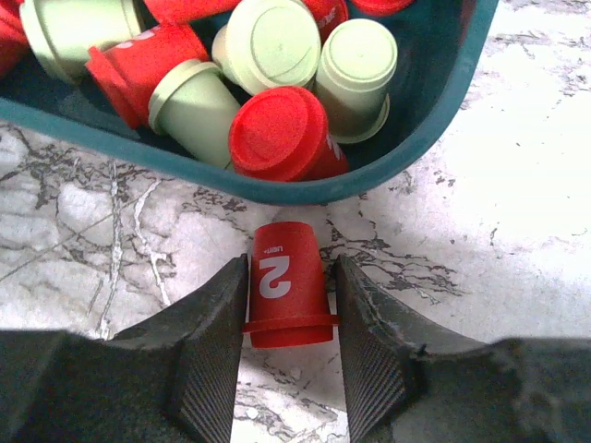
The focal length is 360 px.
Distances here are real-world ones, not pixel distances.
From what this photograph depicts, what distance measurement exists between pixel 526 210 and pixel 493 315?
0.046 meters

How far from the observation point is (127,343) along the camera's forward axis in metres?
0.066

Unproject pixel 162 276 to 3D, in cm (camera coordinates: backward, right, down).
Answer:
(-15.8, -5.9, 2.3)

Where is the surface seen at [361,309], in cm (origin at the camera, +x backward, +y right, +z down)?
(-9.0, 1.6, 2.1)

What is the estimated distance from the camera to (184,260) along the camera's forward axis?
0.520 ft

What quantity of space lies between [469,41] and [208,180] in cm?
7.8

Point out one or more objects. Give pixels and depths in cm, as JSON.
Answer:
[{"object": "lone red capsule", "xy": [284, 286], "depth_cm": 12.3}, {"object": "storage basket", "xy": [389, 167], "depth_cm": 9.1}, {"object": "bench", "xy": [516, 231], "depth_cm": 15.1}]

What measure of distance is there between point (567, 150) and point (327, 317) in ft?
0.420

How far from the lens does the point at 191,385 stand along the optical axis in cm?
6.8

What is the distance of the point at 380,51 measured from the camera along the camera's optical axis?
4.68 inches

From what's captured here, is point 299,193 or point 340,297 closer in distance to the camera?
point 299,193

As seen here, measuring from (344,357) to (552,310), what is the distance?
9.8cm

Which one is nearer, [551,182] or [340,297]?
[340,297]

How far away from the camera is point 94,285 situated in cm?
16.0

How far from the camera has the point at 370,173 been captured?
9.2cm

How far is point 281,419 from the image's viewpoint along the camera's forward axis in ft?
0.479

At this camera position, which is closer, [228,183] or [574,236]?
[228,183]

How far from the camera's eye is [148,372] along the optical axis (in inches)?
1.95
